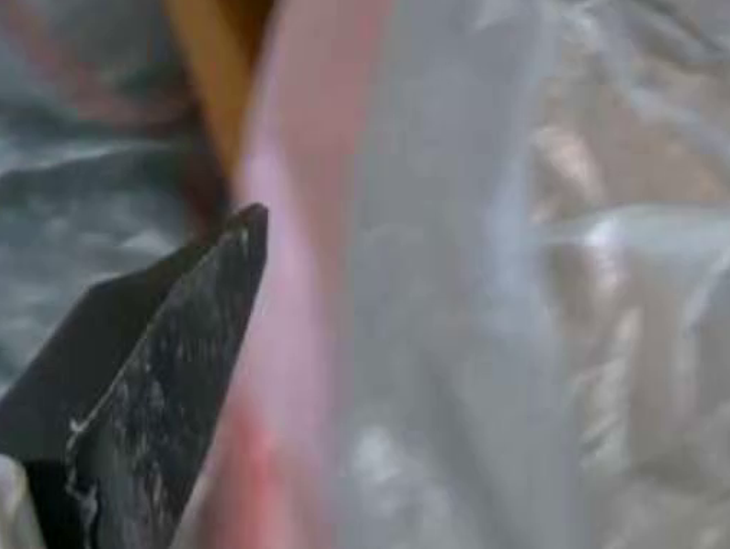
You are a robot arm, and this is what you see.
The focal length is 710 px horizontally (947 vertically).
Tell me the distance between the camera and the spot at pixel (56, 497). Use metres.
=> Roughly 0.082 meters.
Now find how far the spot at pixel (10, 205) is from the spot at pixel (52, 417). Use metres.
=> Roughly 0.329 meters.
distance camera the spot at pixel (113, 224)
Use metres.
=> Roughly 0.412 meters.
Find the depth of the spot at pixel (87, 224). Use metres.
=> Roughly 0.404 meters.
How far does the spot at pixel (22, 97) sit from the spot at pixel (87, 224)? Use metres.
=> Roughly 0.057 meters.
